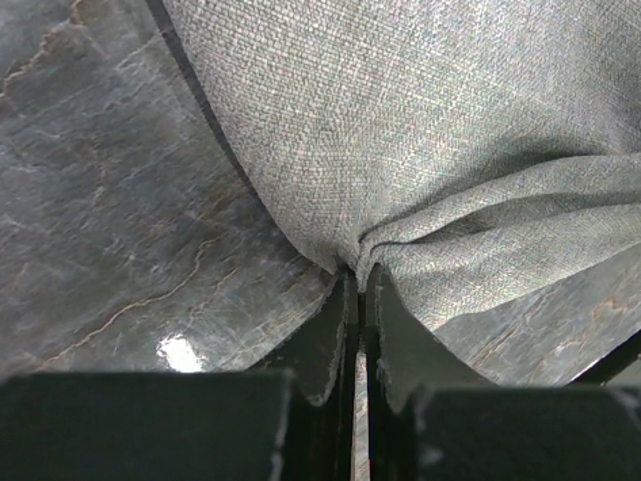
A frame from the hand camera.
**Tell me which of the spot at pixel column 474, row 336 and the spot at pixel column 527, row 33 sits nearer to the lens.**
the spot at pixel column 527, row 33

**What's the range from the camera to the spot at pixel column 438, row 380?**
7.6 centimeters

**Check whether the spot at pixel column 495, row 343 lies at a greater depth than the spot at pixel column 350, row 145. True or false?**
true

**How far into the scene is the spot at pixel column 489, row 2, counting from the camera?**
12.7 centimeters

